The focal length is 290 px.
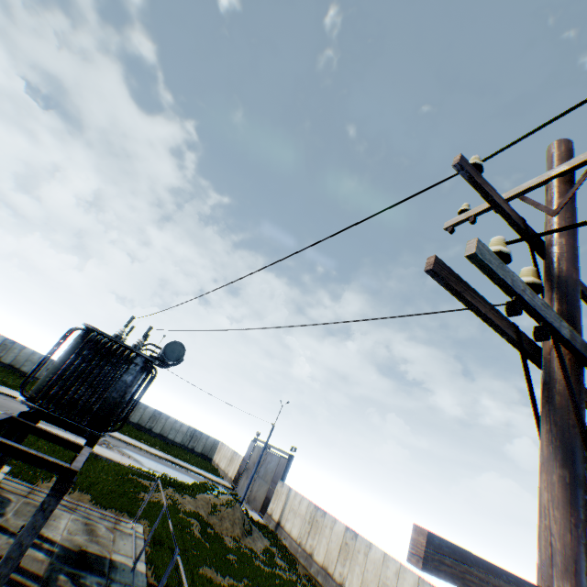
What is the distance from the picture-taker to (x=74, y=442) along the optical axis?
8.15 metres

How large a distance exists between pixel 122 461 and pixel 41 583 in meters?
17.7

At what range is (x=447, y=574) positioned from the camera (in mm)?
980

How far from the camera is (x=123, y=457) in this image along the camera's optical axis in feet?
83.2

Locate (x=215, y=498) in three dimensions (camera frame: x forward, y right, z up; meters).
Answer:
(22.45, -5.93, -15.68)

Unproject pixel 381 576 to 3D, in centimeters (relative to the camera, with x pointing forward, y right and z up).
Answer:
(1653, 493, -1594)

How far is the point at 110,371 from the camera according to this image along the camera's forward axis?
1016 centimetres

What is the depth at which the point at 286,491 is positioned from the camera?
90.4 feet

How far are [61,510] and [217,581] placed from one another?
7.66 metres

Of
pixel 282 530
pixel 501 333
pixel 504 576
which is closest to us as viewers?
pixel 504 576

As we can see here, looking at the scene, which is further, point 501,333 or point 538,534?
point 501,333

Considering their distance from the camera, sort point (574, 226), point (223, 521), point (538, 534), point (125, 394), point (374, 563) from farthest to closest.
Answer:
point (223, 521)
point (374, 563)
point (125, 394)
point (538, 534)
point (574, 226)

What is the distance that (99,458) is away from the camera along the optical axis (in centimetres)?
2270

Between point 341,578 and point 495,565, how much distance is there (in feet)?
79.3

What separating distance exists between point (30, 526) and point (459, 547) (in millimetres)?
8407

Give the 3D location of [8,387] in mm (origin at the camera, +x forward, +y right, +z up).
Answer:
(29953, -29064, -9594)

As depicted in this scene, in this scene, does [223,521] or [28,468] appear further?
[223,521]

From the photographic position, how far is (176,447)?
45.1 m

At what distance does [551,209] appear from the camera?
8.79 feet

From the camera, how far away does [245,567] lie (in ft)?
53.0

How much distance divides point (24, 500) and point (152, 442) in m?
30.5

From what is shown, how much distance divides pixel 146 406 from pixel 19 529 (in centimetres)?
3899

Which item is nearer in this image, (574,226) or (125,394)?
(574,226)
